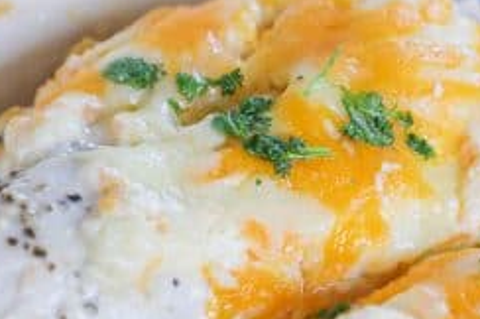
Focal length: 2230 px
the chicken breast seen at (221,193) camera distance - 0.444 m
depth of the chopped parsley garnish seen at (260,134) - 0.452 m
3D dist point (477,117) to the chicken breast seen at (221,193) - 0.062 m
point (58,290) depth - 0.429 m
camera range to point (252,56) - 0.482 m
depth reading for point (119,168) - 0.444 m
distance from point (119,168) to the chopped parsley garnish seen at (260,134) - 0.030 m
